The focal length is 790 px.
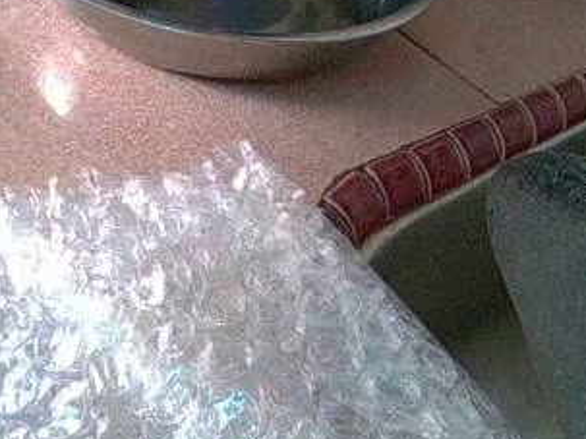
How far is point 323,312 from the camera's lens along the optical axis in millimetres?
158

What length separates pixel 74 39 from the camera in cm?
26.6

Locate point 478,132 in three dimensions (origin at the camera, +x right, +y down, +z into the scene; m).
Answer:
(0.064, -0.031, 0.275)

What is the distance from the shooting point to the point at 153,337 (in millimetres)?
152

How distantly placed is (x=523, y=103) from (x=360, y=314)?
161 mm

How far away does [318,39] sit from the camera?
24.2cm

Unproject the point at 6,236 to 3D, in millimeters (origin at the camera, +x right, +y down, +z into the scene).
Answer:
(-63, 4, 165)

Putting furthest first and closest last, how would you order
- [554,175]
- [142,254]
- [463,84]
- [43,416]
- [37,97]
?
[463,84] > [37,97] > [142,254] > [43,416] > [554,175]

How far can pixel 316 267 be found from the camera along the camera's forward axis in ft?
0.54

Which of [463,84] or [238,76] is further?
[463,84]

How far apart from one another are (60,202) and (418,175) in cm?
12.6

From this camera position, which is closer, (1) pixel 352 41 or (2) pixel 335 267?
(2) pixel 335 267

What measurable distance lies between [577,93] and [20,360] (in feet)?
0.78

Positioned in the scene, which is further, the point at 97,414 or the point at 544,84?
the point at 544,84

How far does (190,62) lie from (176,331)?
0.13 m

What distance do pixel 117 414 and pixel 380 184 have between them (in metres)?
0.13

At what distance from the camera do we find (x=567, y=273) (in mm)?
88

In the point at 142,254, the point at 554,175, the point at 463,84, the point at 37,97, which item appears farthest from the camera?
the point at 463,84

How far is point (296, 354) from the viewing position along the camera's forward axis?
151 millimetres

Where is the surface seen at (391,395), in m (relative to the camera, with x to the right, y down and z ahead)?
(0.017, 0.032, 0.148)

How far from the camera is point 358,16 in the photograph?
30.5 cm

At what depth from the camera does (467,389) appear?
0.503 feet

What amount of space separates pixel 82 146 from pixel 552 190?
0.17m
